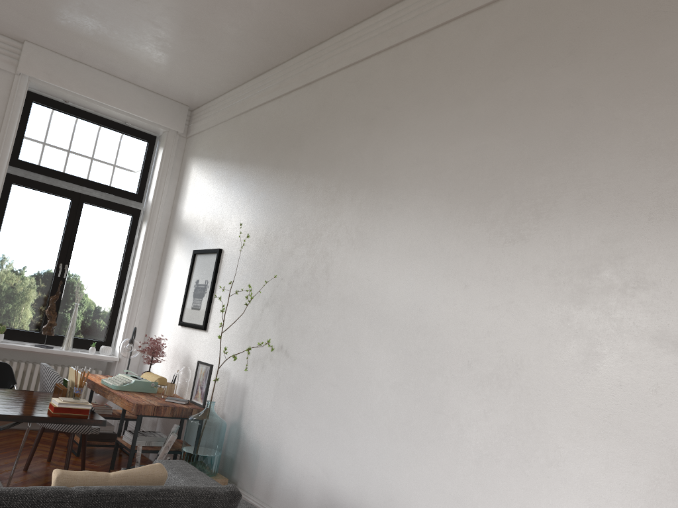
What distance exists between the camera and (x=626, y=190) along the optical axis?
265 cm

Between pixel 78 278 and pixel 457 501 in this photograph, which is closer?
pixel 457 501

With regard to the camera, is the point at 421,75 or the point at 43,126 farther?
the point at 43,126

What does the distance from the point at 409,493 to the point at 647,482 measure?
4.32 ft

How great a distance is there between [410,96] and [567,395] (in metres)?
2.26

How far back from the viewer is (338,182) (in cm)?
447

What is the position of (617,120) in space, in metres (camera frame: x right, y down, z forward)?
(1.31, -0.69, 2.76)

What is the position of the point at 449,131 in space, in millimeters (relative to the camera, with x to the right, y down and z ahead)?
(682, -840, 3633)

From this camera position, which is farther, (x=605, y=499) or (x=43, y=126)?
(x=43, y=126)

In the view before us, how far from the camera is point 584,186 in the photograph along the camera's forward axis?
2817 mm

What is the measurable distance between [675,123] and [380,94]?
218 cm

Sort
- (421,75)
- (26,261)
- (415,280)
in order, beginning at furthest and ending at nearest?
(26,261) → (421,75) → (415,280)

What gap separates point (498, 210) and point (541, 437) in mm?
1198

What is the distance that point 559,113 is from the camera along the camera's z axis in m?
3.02

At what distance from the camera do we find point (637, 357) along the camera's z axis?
8.04 ft

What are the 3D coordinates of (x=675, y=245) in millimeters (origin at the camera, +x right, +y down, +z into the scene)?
(1393, -90, 2433)

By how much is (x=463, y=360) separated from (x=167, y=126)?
513 cm

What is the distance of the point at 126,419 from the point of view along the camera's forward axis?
19.3ft

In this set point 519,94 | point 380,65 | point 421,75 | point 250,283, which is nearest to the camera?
point 519,94

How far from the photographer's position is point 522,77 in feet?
10.7

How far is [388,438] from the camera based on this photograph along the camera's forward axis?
3.47m

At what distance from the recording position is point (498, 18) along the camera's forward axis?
351 centimetres

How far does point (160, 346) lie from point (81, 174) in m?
2.33
